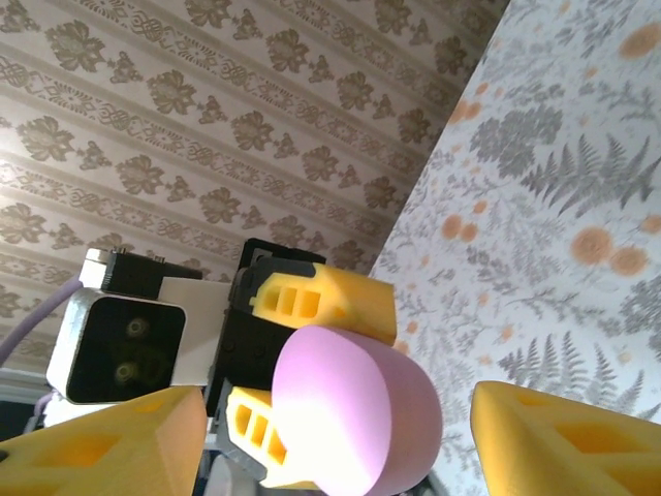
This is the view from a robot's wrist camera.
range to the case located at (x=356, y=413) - 3.6 inches
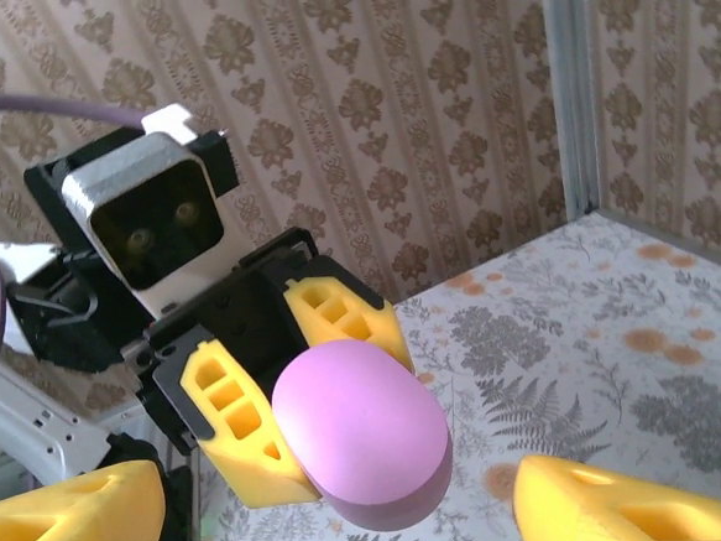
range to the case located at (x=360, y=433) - 4.9 inches
